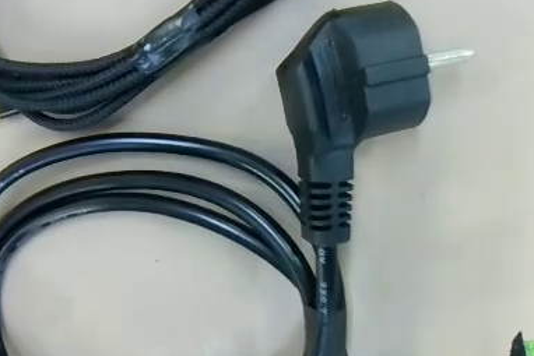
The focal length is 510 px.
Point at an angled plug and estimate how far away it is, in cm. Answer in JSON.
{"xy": [354, 69], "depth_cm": 12.5}
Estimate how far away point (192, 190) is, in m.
0.168
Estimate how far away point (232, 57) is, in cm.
16.1
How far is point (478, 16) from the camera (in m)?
0.146
